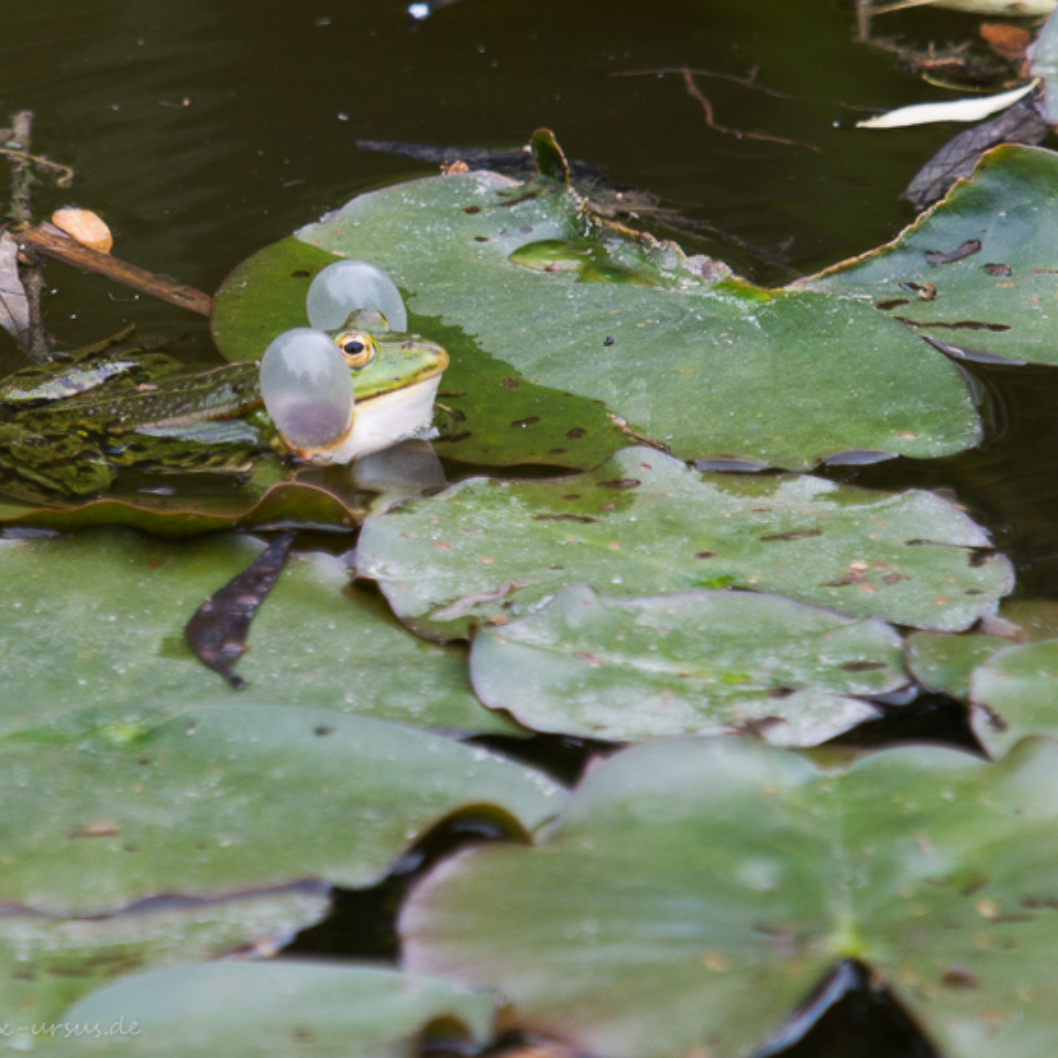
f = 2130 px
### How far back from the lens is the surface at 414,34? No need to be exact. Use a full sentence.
From where the picture was taken, the surface at 414,34 is about 449 mm away.

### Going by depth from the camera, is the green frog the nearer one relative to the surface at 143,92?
yes

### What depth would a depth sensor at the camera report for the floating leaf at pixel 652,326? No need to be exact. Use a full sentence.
The distance from the camera to the floating leaf at pixel 652,326 comes out to 338 mm.

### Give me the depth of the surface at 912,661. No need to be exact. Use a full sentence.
Relative to the camera, the surface at 912,661 sits at a depth of 274 mm.

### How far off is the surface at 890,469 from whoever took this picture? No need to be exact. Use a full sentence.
From the viewpoint of this photo, the surface at 890,469 is 318 mm away.

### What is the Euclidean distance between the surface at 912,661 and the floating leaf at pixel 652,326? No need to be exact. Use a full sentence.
Going straight from the surface at 912,661 to the floating leaf at pixel 652,326 covers 85 mm.

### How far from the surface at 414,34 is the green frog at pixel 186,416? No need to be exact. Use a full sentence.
The direct distance between the green frog at pixel 186,416 and the surface at 414,34 works out to 143 mm.

